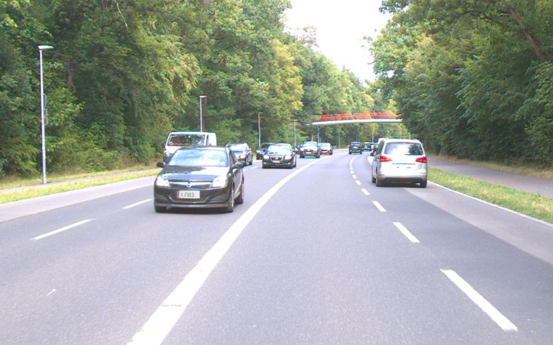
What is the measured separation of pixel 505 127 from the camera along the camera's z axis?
51383 mm

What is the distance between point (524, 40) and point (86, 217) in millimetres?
31227

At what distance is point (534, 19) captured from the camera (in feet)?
121

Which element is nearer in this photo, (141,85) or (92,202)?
(92,202)

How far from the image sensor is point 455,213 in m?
18.2

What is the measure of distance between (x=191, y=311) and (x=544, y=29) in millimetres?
37832

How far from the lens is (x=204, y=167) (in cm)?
1931

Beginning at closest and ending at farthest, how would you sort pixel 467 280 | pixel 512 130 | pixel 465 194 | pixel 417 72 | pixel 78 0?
pixel 467 280 < pixel 465 194 < pixel 78 0 < pixel 512 130 < pixel 417 72

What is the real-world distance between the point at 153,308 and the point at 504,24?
119 feet

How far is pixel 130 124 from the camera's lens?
5846 cm

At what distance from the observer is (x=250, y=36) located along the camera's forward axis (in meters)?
79.7

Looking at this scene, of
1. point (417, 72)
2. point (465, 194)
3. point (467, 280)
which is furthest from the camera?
point (417, 72)

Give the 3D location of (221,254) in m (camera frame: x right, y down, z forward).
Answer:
(-0.75, 1.09, 11.44)

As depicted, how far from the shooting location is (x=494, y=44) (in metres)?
44.5

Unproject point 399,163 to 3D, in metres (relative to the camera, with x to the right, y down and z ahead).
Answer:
(4.29, -0.30, 28.33)

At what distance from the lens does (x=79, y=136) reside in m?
47.6

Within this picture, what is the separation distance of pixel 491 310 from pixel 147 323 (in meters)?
3.14

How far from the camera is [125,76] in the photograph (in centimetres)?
5057

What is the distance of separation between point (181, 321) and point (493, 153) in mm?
50214

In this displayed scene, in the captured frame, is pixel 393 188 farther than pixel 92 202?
Yes

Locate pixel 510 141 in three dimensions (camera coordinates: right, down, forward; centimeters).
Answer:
(1450, -181, 4971)

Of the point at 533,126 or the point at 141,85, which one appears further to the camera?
the point at 141,85

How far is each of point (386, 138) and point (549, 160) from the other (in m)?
11.7
